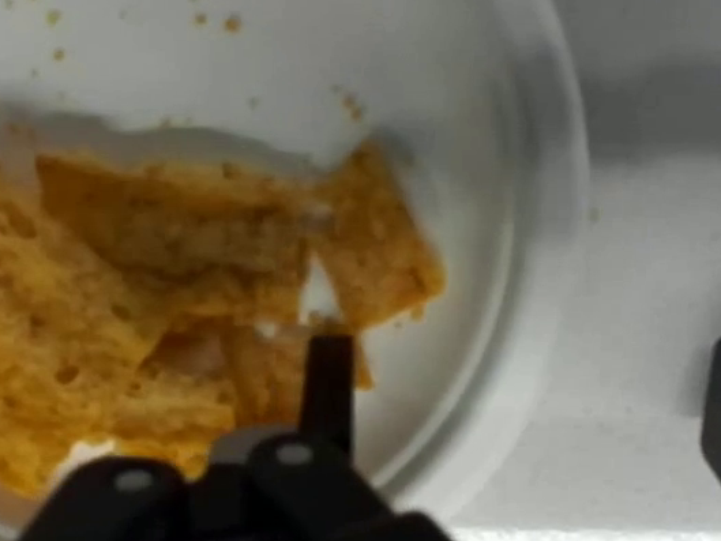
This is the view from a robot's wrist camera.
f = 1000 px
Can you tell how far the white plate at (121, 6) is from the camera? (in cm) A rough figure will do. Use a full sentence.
The white plate at (121, 6) appears at a camera distance of 16 cm.

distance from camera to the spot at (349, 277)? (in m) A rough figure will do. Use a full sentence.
Along the camera's viewing axis, the spot at (349, 277) is 0.17 m out.

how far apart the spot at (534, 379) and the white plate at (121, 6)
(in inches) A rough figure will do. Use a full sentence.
Measured point to point, the spot at (534, 379) and the white plate at (121, 6) are 4 in apart.

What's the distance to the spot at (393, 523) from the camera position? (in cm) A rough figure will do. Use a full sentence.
The spot at (393, 523) has a depth from the camera of 10 cm.

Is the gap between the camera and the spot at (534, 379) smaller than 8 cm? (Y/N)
N

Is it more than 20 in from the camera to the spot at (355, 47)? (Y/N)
N

